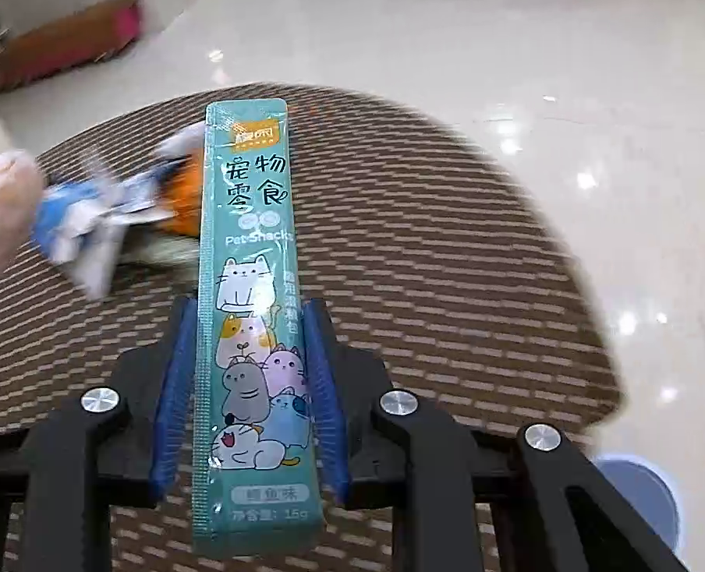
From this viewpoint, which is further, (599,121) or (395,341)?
(599,121)

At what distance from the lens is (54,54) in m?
2.554

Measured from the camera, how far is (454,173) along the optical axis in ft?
0.958

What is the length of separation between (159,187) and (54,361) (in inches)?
5.31

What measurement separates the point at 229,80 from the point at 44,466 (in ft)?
7.271

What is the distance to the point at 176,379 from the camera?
0.089 m

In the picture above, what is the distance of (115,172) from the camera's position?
1.217 feet

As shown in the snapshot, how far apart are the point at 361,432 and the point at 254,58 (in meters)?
2.361

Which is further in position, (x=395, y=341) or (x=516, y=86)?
(x=516, y=86)

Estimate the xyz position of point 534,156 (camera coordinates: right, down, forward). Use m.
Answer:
(0.556, -0.356, 1.334)

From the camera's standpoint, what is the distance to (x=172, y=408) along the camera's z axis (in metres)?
0.082

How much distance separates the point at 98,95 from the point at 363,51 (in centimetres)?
150.5

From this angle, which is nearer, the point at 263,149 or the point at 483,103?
the point at 263,149

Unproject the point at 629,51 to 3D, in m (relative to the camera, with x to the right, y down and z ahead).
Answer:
(1.216, -0.871, 1.596)

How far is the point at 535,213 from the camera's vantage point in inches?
10.23

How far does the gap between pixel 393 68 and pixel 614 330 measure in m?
1.343

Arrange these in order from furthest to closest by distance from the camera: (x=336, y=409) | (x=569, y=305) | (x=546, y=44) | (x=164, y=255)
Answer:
(x=546, y=44) → (x=164, y=255) → (x=569, y=305) → (x=336, y=409)

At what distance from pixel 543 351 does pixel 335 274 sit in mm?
116

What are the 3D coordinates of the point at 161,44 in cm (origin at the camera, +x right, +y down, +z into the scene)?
(-116.5, -150.0, 255.8)

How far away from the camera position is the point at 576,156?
1299 millimetres

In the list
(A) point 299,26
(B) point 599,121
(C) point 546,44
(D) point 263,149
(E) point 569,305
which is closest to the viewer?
(D) point 263,149

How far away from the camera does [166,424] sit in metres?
0.078

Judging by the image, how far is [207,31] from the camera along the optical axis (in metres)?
2.512
